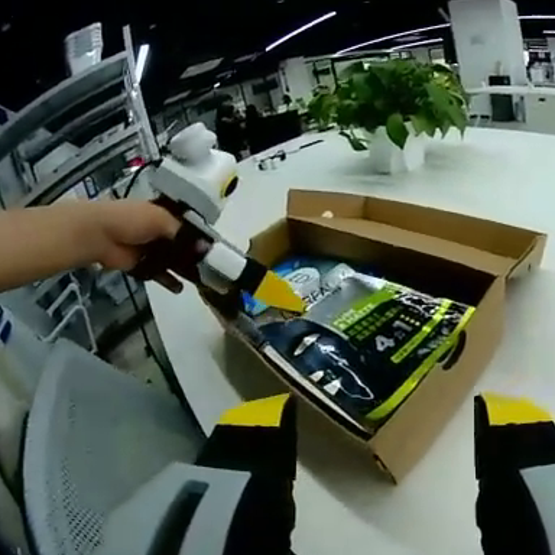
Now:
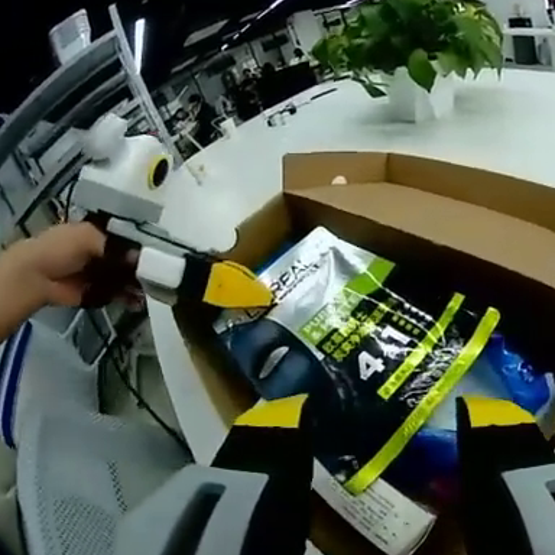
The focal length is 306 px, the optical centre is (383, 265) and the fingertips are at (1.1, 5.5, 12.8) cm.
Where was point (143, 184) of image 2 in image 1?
[217, 191]
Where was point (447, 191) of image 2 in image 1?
[408, 226]
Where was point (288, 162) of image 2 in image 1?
[291, 195]
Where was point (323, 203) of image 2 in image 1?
[318, 224]
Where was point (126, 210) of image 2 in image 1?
[201, 207]
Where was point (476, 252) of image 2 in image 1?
[418, 250]
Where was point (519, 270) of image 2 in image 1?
[448, 258]
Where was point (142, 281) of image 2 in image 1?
[204, 267]
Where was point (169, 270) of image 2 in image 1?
[233, 265]
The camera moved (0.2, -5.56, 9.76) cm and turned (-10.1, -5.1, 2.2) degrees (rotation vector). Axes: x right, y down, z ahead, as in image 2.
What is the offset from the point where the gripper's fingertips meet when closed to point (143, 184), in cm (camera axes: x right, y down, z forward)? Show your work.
Match in image 1: (217, 191)
Lens distortion: too large to triangulate
Estimated depth ≈ 16.4 cm
Right of the camera ≈ -17.3 cm
Down from the camera ≈ -5.8 cm
From the fingertips = (right, down, depth) − fingertips = (-17.3, -5.8, 16.4) − (1.1, 5.5, 12.8) = (-18.4, -11.3, 3.6) cm
Is that point where the fingertips would close? no
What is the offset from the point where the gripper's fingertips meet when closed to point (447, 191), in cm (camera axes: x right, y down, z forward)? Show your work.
Match in image 1: (408, 226)
Lens distortion: too large to triangulate
Estimated depth ≈ 32.9 cm
Right of the camera ≈ 7.1 cm
Down from the camera ≈ -8.2 cm
From the fingertips = (right, down, depth) − fingertips = (7.1, -8.2, 32.9) − (1.1, 5.5, 12.8) = (6.0, -13.7, 20.1) cm
Is that point where the fingertips would close? no
